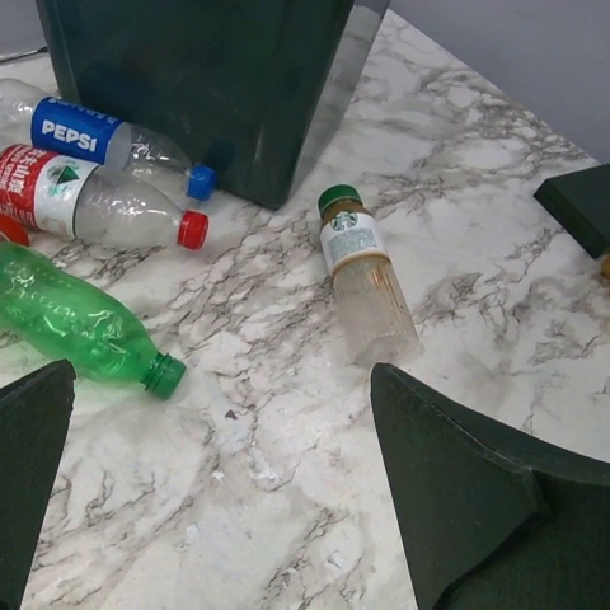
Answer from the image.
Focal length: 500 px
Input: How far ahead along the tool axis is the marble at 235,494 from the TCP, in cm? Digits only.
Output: 4.1
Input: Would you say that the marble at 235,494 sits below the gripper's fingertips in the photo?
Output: yes
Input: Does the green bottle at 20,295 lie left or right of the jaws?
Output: left
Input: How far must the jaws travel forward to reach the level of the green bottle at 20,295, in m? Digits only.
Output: 0.143
